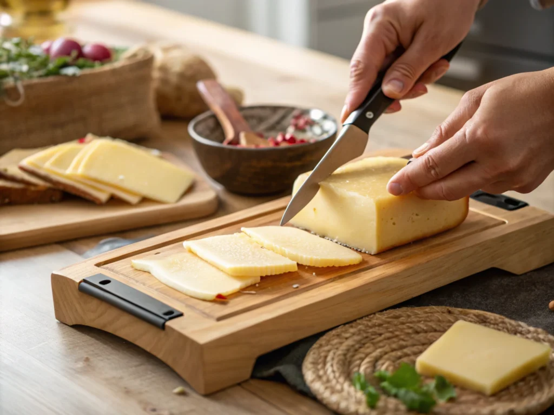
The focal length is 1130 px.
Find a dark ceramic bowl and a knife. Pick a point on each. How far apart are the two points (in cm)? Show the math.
Dark ceramic bowl: at (263, 159), depth ≈ 105.0 cm
Knife: at (345, 142), depth ≈ 91.4 cm
Offset in the image plane ≈ 6.8 cm
Depth offset = 105.0 − 91.4 = 13.6 cm
Distance = √(offset in the image plane² + depth offset²) = √(6.8² + 13.6²) = 15.2 cm
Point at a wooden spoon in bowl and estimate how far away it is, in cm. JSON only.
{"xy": [228, 115], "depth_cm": 111.1}
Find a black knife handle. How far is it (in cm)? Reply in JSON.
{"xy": [378, 100], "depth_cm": 95.0}
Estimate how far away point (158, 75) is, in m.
1.308
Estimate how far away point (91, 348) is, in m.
0.834
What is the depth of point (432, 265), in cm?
87.7
